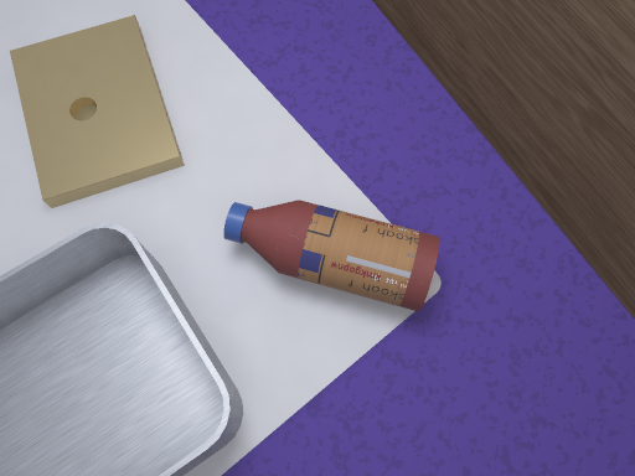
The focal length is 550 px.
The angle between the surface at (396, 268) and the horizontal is 22 deg.
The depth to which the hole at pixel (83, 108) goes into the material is 1.2 centimeters.
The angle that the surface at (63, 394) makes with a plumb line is 90 deg.
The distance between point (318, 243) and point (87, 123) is 23.4 centimeters.
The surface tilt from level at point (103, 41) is 0 deg.
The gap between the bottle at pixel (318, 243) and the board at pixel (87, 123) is 7.1 centimeters.
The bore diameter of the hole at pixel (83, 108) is 2.3 centimeters.
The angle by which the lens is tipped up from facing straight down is 19 deg.
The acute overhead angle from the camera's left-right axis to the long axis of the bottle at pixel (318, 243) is 16 deg.
